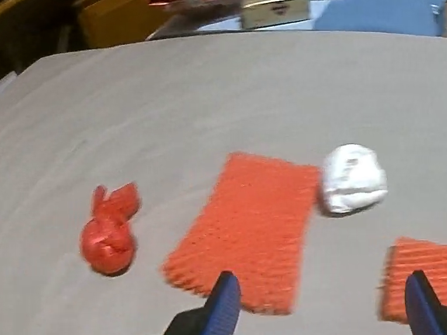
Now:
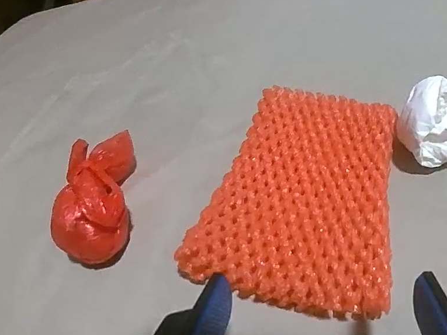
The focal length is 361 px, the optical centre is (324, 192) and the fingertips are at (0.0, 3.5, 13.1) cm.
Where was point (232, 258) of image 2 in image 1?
[196, 272]
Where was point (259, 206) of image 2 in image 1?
[217, 239]
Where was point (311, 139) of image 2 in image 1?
[256, 192]
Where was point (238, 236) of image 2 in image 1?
[201, 259]
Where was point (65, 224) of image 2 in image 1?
[90, 246]
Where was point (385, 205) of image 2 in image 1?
[301, 241]
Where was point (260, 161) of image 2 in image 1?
[220, 208]
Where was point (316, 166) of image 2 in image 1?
[257, 212]
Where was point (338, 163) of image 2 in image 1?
[272, 210]
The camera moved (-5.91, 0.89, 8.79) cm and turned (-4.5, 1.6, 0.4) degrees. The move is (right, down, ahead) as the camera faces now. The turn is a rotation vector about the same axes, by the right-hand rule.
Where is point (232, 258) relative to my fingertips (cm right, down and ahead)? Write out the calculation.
In image 1: (196, 272)
Lens distortion: too large to triangulate
Depth by eye: about 17.0 cm
Right of the camera: about -4.5 cm
Down from the camera: about 3.2 cm
Offset = (right, down, depth) - fingertips = (-4.5, 3.2, 17.0) - (0.0, 3.5, 13.1) = (-4.5, -0.3, 3.9) cm
Between the fingers? no
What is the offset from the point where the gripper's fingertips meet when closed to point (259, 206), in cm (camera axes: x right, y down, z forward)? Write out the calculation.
In image 1: (217, 239)
Lens distortion: too large to triangulate
Depth by eye: about 19.0 cm
Right of the camera = (x - centre x) * depth / focal length = (259 - 324) * 19.0 / 361 = -3.4 cm
Down from the camera = (y - centre y) * depth / focal length = (206 - 192) * 19.0 / 361 = 0.7 cm
Offset = (right, down, depth) - fingertips = (-3.4, 0.7, 19.0) - (0.0, 3.5, 13.1) = (-3.4, -2.8, 5.9) cm
Between the fingers? no
